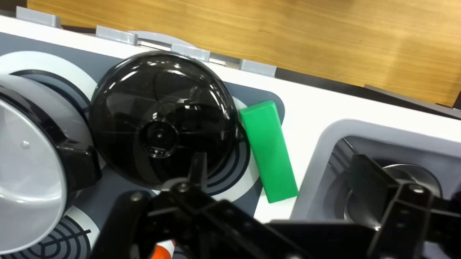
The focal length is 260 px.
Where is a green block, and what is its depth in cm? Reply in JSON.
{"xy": [260, 115], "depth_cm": 21.2}
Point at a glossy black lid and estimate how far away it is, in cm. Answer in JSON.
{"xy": [164, 116], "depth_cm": 20.9}
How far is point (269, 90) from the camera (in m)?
0.219
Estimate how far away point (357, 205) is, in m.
0.339
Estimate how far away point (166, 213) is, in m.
0.111
